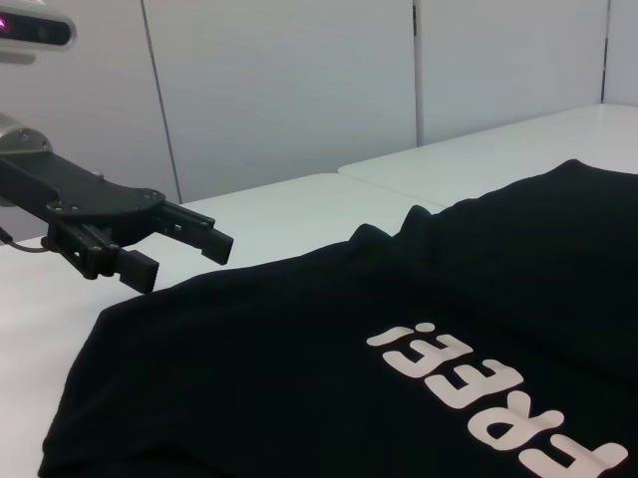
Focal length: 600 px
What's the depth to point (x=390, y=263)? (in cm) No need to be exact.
Roughly 49cm.
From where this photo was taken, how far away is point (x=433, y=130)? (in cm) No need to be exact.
Roughly 104cm.
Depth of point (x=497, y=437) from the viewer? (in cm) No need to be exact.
Roughly 30cm.
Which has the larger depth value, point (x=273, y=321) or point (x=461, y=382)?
Point (x=273, y=321).
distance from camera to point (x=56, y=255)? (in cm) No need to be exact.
Roughly 65cm.
